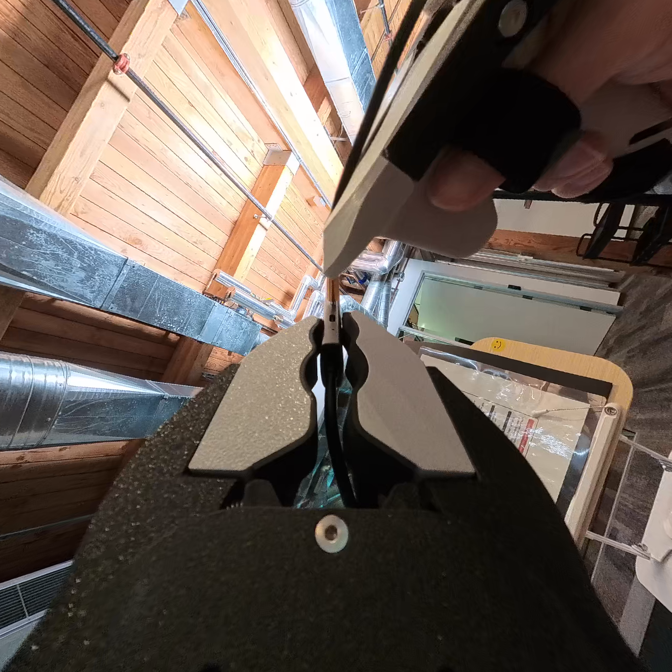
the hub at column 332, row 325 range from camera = 0.124 metres
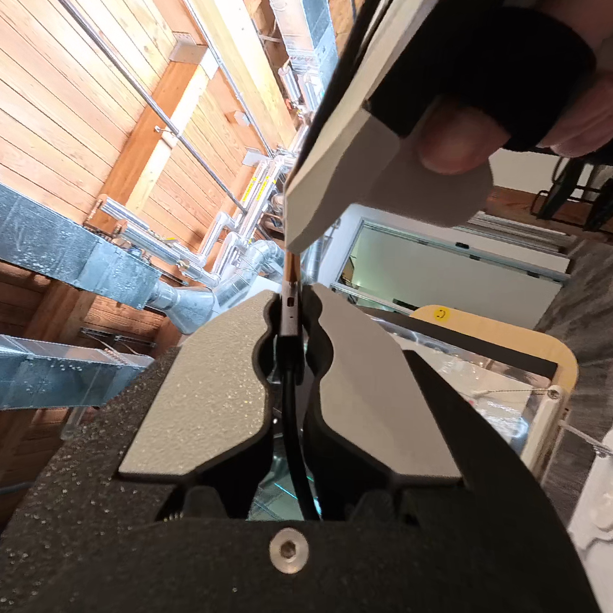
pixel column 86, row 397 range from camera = 2.091 metres
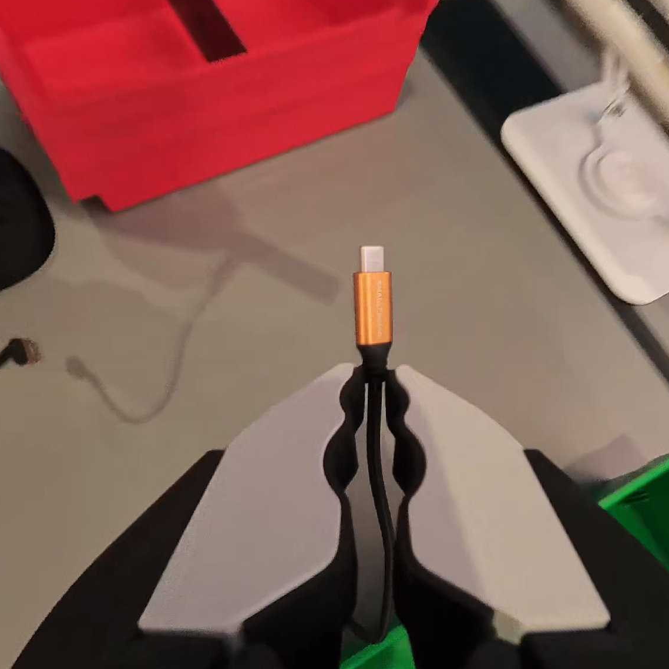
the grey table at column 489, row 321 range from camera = 0.385 metres
